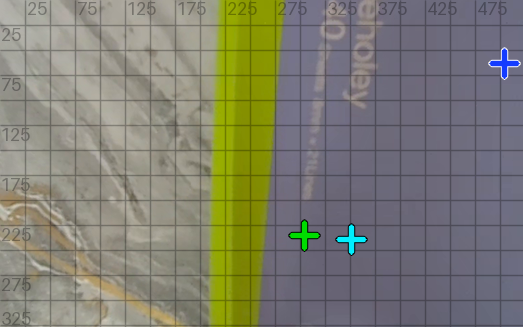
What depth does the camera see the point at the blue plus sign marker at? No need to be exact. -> It's roughly 4 inches from the lens.
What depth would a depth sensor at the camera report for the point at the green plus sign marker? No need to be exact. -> I'd estimate 4 inches.
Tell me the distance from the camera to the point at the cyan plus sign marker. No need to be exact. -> 4 inches.
